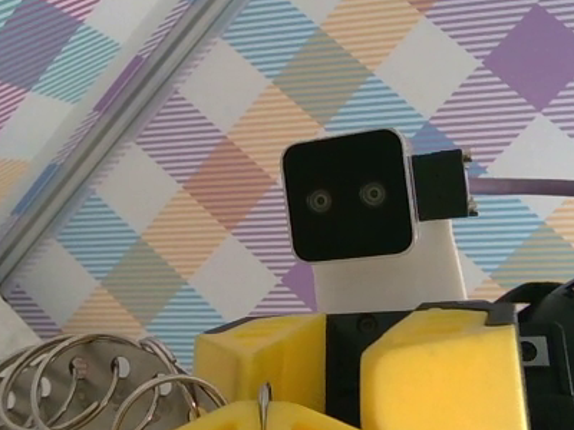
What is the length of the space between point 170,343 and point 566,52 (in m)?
0.595

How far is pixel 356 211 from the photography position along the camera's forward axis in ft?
0.613

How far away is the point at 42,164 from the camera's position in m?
0.683

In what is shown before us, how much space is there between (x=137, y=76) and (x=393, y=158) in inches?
23.02

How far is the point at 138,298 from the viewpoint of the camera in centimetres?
74.5

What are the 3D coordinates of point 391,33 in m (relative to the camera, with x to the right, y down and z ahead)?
(0.124, -0.217, 0.680)

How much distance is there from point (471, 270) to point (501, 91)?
21.1 cm

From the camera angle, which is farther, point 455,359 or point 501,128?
point 501,128

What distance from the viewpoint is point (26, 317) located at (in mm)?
770

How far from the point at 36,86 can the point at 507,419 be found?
0.571 metres

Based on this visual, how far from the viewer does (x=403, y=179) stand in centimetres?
18.2

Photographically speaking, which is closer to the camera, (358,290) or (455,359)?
(455,359)

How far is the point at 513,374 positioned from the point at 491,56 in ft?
2.066

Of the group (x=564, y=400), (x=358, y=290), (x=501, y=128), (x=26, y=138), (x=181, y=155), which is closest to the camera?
(x=564, y=400)

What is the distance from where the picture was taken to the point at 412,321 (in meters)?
0.130

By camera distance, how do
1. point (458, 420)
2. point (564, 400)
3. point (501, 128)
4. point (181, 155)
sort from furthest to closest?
point (181, 155), point (501, 128), point (564, 400), point (458, 420)

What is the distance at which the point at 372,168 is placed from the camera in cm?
18.5

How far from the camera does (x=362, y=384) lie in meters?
0.095

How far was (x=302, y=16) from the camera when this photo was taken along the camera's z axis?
2.285 ft

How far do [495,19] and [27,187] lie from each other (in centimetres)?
59.7

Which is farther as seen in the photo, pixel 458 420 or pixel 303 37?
pixel 303 37

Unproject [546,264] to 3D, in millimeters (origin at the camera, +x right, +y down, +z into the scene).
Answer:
(299, 57, 663)

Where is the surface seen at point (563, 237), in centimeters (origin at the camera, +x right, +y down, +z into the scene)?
(31.7, 2.6, 65.9)
